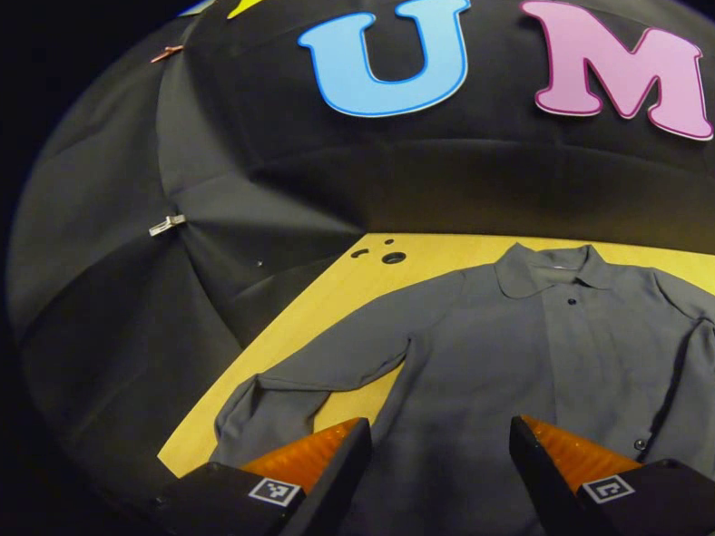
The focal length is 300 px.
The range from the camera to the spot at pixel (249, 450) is 26 cm.
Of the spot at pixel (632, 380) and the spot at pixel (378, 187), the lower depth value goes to the spot at pixel (632, 380).
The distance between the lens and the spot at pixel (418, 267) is 57 cm.
